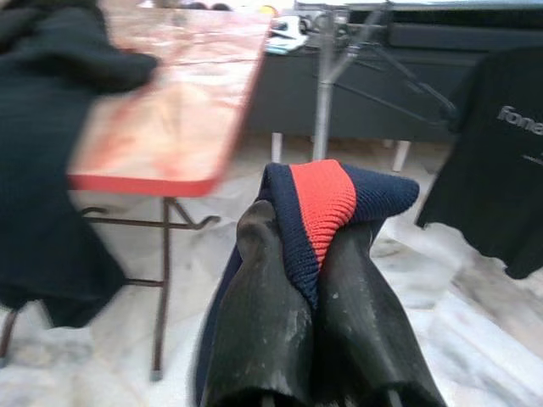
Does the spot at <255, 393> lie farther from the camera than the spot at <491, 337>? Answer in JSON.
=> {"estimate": false}
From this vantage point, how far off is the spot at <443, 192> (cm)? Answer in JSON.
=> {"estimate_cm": 99.2}
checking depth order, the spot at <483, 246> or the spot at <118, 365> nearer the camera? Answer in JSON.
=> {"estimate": "spot at <118, 365>"}
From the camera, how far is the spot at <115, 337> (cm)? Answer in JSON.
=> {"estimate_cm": 91.5}
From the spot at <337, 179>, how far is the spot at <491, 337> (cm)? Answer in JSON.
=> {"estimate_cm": 108.3}
